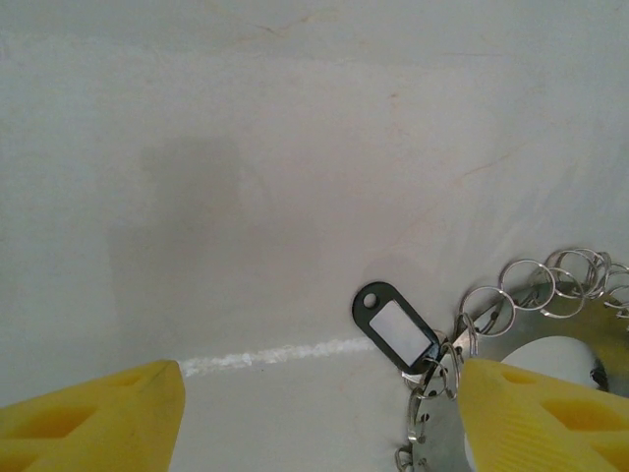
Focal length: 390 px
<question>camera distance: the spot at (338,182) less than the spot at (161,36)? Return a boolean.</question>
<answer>false</answer>
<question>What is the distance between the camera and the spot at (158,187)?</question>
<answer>12.9cm</answer>
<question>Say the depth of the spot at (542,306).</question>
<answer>18.2cm</answer>
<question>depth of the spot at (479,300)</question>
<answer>17.5cm</answer>
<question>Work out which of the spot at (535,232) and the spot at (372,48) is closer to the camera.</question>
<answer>the spot at (372,48)</answer>
